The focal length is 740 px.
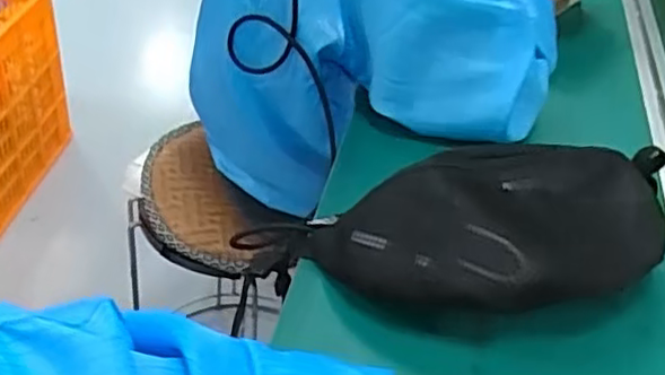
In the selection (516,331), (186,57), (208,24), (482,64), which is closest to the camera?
(516,331)

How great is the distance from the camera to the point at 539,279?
0.522m

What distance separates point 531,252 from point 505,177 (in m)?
0.067

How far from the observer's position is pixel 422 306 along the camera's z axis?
520 millimetres

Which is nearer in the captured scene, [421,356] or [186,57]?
[421,356]

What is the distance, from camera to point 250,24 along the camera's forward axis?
2.317ft

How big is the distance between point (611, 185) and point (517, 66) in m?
0.153

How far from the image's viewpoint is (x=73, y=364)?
0.758 ft

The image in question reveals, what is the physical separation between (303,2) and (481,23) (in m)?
0.162

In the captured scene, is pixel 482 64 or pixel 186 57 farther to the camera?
pixel 186 57

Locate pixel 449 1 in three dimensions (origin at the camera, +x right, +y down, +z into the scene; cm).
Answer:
(10.2, -16.2, 64.5)

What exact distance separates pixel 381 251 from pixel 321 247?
0.055 meters

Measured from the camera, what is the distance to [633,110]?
0.780 meters

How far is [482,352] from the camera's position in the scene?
1.670ft

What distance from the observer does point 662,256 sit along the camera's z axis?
22.15 inches

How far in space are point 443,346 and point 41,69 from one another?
1345 mm

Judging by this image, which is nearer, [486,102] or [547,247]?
[547,247]

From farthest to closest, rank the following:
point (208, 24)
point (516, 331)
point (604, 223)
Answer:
point (208, 24) → point (604, 223) → point (516, 331)

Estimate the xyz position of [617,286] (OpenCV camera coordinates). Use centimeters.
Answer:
(20.8, 7.2, 54.0)

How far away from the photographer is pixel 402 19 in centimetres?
66.0

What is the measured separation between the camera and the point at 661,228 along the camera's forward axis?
1.927ft

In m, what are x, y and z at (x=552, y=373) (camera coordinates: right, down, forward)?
(0.151, 0.127, 0.507)

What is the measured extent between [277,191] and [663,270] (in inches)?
17.08
